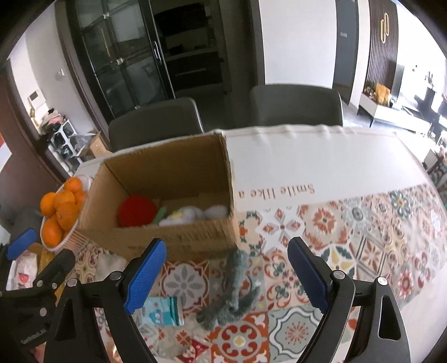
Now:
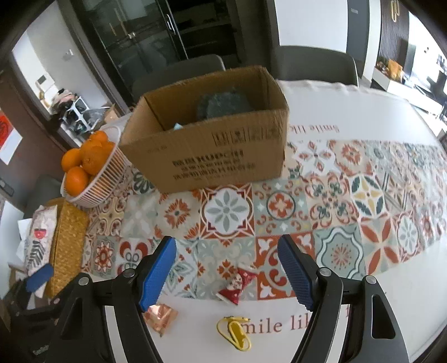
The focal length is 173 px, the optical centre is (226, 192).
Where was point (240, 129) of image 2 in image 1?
[181, 234]
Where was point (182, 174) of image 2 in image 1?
[138, 253]
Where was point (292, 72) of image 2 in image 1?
[271, 115]
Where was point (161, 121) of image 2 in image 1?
[125, 187]
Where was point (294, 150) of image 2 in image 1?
[259, 222]
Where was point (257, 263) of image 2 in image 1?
[211, 336]
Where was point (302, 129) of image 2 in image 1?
[271, 193]
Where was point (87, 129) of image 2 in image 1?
[73, 154]
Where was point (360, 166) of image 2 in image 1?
[333, 235]
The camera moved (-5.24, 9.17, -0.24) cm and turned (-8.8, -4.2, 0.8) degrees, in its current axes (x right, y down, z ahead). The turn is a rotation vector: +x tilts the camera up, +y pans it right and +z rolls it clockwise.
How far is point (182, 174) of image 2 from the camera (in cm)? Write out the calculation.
Match in image 1: (138, 253)
Lens distortion: too large to triangulate
Depth ~ 27.0 cm
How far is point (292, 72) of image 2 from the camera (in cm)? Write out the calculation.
Match in image 1: (271, 115)
Lens distortion: too large to triangulate
Depth ~ 47.2 cm
